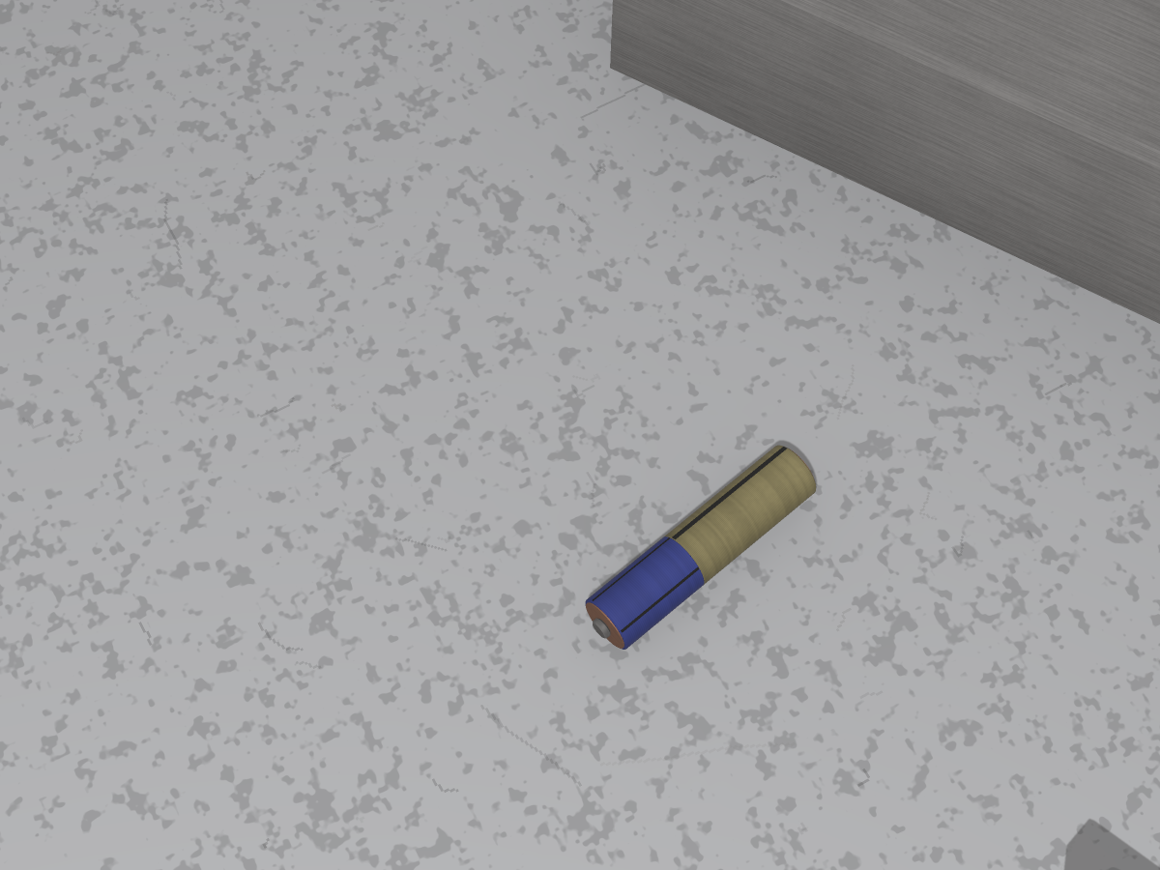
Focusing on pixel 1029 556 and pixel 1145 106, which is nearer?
pixel 1029 556

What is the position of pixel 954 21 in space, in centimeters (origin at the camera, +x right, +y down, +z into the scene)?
(7.3, -8.1, 37.4)

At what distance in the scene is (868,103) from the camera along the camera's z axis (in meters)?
0.340

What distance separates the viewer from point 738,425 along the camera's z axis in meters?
0.338

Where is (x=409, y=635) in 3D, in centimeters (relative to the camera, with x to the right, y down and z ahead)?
(-2.9, 3.4, 32.0)

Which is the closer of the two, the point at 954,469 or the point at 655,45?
the point at 954,469

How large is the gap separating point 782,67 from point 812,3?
0.018 metres

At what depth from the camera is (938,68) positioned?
0.323 m

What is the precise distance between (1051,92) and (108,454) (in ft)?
0.621

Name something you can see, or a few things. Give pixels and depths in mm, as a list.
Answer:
- battery [700,547]: 317 mm

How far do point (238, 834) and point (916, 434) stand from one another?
0.442ft

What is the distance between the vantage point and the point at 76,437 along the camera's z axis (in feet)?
1.102

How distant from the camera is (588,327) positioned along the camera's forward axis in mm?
347

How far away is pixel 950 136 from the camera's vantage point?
33.5 centimetres

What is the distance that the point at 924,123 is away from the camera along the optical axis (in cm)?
33.6

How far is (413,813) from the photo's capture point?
12.09 inches

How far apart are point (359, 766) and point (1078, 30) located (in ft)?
0.651

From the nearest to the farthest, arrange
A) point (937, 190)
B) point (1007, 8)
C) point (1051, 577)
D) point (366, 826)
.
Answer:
point (366, 826), point (1051, 577), point (937, 190), point (1007, 8)
